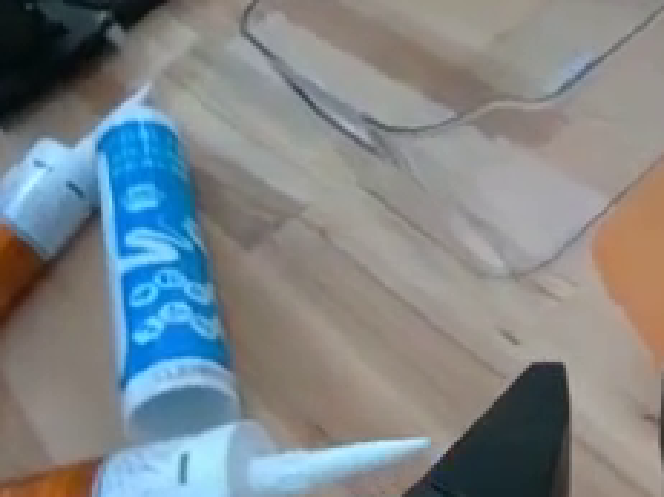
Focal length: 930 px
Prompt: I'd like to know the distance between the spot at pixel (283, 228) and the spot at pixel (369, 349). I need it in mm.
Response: 106 mm

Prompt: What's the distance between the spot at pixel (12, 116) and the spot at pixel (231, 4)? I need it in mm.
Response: 170 mm

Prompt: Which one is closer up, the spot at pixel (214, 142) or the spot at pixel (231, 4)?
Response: the spot at pixel (214, 142)

